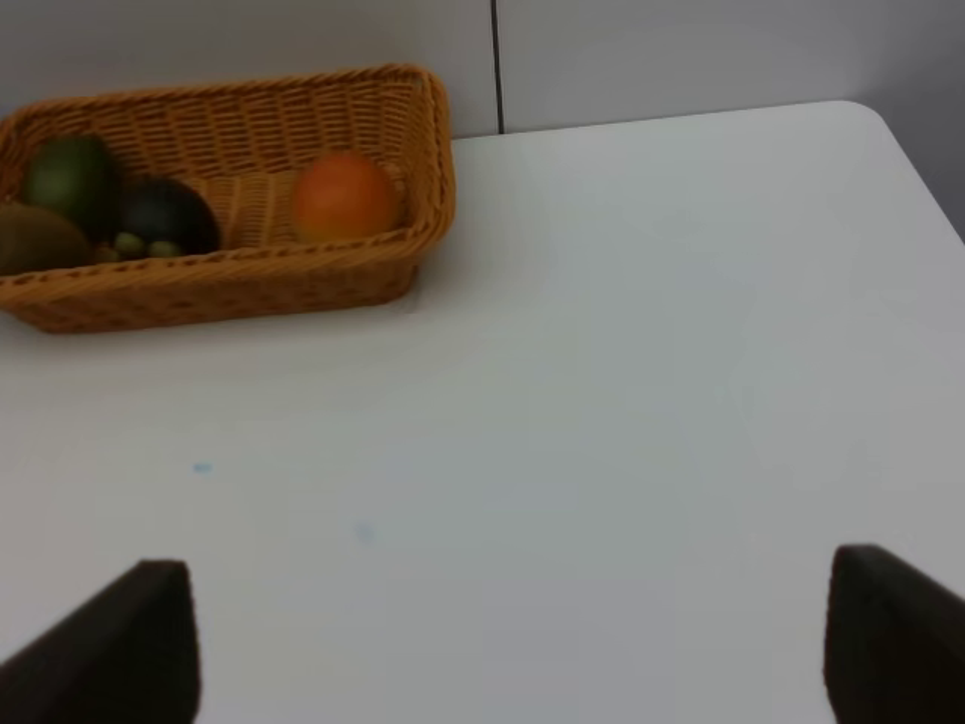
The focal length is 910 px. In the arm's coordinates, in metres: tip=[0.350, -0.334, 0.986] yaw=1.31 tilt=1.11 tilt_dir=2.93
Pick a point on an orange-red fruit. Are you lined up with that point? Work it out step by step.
Orange-red fruit: pixel (347, 199)
Spot straight below the gripper: below the picture
Gap right in the picture ~ -0.102 m
Gap up in the picture ~ 0.376 m
Picture right, in the arm's axes = (cos(yaw), sin(yaw)) = (cos(1.31), sin(1.31)) = (0.258, 0.966)
Picture up, in the arm's axes = (-sin(yaw), cos(yaw)) = (-0.966, 0.258)
Move = gap right * picture right + gap up * picture up = -0.102 * (0.258, 0.966) + 0.376 * (-0.966, 0.258) = (-0.390, -0.002) m
Target = tip + move = (0.350, -0.334) + (-0.390, -0.002) = (-0.040, -0.336) m
Length of the move = sqrt((-0.390)**2 + (-0.002)**2) = 0.390 m
Lined up (within 0.02 m)? 0.390 >= 0.02, so no
